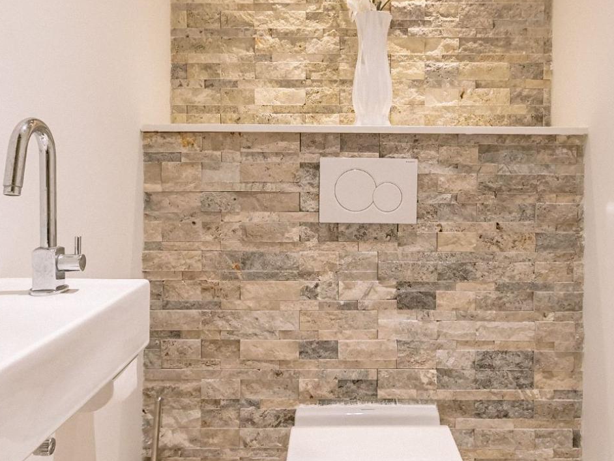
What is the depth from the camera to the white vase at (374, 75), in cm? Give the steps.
Edge pixels: (372, 10), (371, 126)
Real size across the line of sight ≈ 32.6 cm
Size in pixels = √((372 − 371)² + (126 − 10)²) = 116 px
Focal length ≈ 660 px
Distance = focal length × real size / size in pixels = 660 × 32.6 / 116 = 185.5 cm
